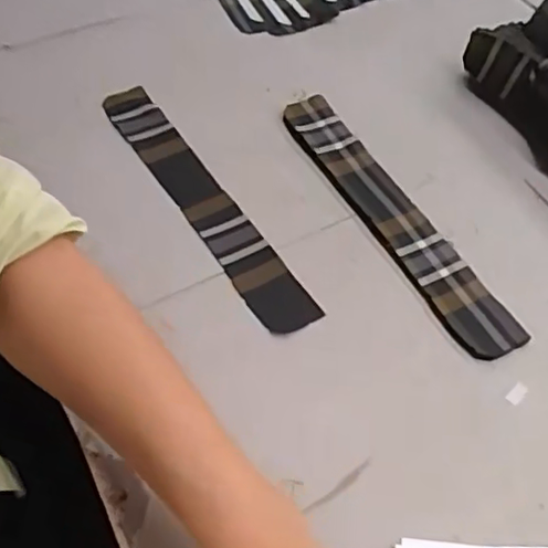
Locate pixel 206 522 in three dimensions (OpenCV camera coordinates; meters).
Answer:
(-0.031, 0.112, 0.300)

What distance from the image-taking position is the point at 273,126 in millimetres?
563

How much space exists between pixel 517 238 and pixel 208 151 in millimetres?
244

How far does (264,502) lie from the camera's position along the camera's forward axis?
1.022 ft

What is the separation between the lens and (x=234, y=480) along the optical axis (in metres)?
0.310

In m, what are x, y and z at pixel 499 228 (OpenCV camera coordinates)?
(0.168, -0.034, 0.508)

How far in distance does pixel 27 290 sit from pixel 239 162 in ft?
0.811

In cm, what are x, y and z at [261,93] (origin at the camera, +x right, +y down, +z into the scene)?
(-1.1, -15.8, 58.8)

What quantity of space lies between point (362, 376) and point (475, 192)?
0.195 meters

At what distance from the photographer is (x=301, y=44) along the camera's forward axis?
0.640m

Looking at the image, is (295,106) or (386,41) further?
(386,41)

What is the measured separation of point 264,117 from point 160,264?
17.8 cm

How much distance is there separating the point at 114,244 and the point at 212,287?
0.079 metres

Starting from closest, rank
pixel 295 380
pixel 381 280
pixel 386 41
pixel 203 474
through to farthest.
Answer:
pixel 203 474
pixel 295 380
pixel 381 280
pixel 386 41

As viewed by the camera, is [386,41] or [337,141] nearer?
[337,141]

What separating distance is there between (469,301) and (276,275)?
0.435 ft

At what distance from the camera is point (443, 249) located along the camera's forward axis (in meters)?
0.491

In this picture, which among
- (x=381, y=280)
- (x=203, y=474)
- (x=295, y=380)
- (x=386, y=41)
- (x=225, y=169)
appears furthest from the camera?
(x=386, y=41)

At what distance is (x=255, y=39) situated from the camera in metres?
0.636

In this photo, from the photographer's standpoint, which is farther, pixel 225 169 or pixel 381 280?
pixel 225 169

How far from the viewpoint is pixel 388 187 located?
51.9cm

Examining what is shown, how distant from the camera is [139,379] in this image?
317 millimetres

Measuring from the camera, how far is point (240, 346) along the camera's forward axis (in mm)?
435
